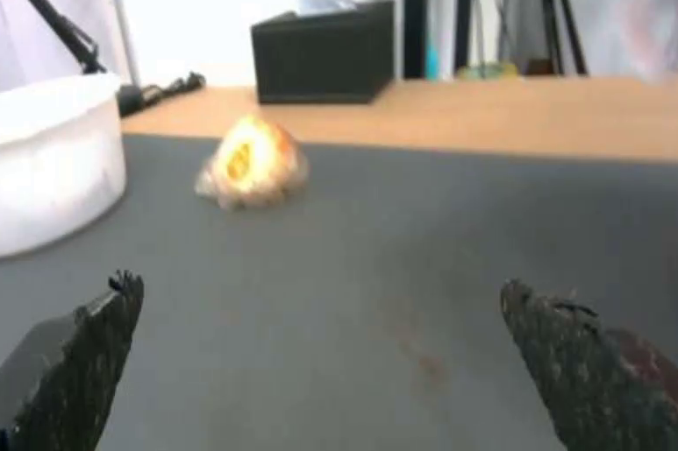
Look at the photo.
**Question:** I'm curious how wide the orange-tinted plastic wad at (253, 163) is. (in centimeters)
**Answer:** Roughly 7.7 centimeters.

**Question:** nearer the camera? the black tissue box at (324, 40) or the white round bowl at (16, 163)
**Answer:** The white round bowl.

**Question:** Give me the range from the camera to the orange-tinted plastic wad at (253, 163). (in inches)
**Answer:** Roughly 16.2 inches.

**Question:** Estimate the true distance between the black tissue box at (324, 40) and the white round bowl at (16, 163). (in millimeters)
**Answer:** Roughly 437 millimeters.

